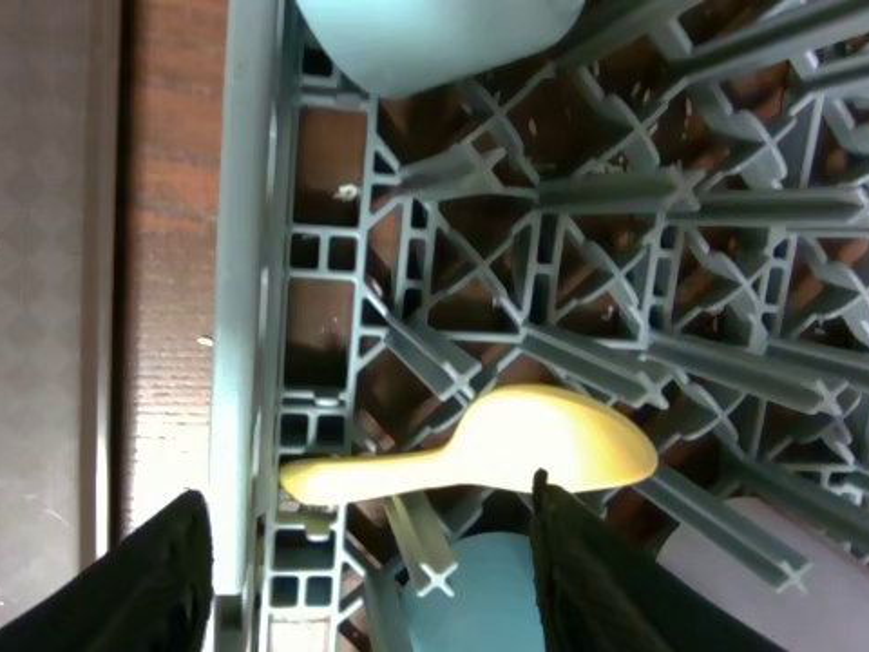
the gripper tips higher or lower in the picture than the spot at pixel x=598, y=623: higher
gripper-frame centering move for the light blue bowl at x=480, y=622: 0.04 m right, 0.10 m down
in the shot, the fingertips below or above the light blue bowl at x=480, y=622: above
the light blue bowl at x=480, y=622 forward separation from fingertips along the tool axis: 0.07 m
